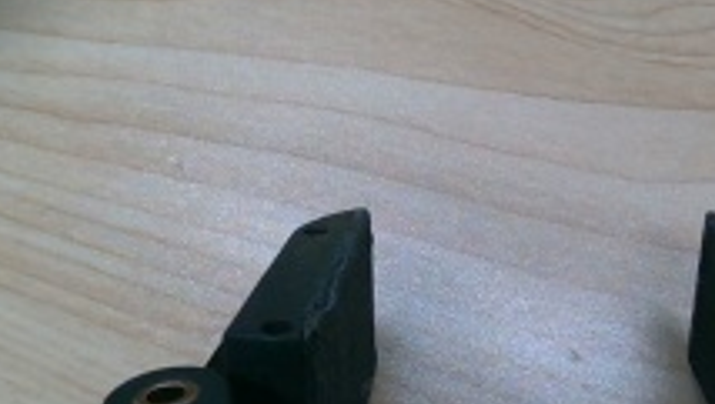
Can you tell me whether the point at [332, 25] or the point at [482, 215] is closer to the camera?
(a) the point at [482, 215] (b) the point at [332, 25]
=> (a)
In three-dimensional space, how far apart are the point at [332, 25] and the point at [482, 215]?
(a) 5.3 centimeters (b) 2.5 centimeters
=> (a)
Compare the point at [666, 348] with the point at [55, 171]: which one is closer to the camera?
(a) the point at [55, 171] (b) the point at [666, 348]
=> (b)
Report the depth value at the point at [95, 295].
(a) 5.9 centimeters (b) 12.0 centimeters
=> (b)
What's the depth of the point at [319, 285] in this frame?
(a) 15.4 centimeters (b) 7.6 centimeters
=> (b)
